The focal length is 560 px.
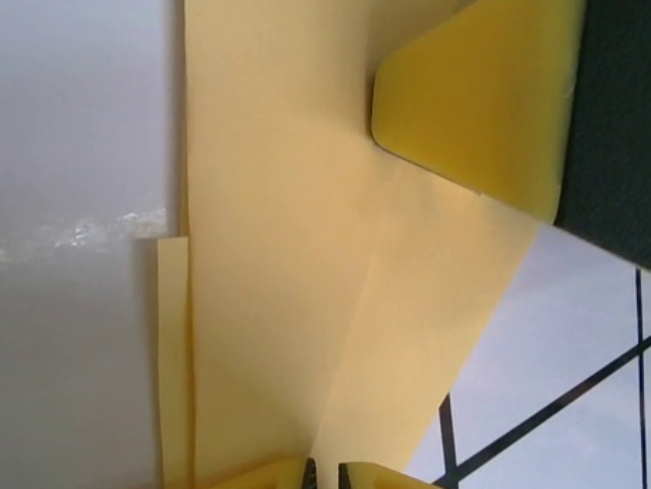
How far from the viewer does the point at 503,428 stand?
0.133 m

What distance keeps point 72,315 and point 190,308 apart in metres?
0.017

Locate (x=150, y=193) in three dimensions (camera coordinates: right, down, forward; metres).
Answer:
(-0.024, -0.007, 0.078)

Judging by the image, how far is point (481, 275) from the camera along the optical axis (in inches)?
4.98

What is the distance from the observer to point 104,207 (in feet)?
0.243

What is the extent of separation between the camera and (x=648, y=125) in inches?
2.45

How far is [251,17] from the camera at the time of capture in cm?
8.8

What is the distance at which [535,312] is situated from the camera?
14.1 centimetres

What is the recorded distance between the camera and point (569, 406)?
0.505ft

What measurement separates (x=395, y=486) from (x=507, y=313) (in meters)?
0.067

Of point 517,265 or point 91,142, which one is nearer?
point 91,142

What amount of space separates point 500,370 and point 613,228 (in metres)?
0.073

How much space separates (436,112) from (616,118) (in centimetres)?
2.8

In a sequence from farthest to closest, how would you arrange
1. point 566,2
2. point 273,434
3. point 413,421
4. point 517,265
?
point 517,265, point 413,421, point 273,434, point 566,2

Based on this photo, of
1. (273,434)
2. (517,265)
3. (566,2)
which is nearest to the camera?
(566,2)

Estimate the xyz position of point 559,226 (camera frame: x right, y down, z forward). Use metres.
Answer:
(0.030, -0.002, 0.073)

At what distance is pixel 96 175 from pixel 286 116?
3.2cm

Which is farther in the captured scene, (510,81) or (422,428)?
(422,428)

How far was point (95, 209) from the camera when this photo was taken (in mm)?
73

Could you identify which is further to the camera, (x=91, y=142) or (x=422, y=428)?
(x=422, y=428)

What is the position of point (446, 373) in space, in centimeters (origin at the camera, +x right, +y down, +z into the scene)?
(2.6, 2.8, 11.9)

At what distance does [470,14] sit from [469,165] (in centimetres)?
2.1

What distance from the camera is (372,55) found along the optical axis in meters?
0.104
